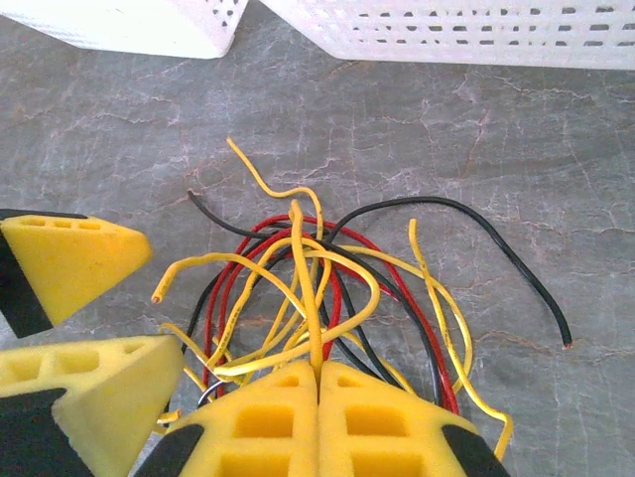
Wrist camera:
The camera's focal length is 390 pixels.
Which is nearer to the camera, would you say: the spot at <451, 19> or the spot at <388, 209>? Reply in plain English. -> Measured from the camera, the closer of the spot at <451, 19> and the spot at <388, 209> is the spot at <451, 19>.
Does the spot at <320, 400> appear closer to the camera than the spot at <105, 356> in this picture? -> yes
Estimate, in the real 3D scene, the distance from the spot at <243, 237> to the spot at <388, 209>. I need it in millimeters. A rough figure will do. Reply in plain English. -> Between the spot at <243, 237> and the spot at <388, 209>, the distance is 93 millimeters.
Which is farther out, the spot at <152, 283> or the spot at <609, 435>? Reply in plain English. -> In terms of distance to the camera, between the spot at <152, 283> and the spot at <609, 435> the larger belongs to the spot at <152, 283>.
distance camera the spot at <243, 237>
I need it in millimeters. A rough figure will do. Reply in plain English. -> The spot at <243, 237> sits 246 millimeters from the camera.
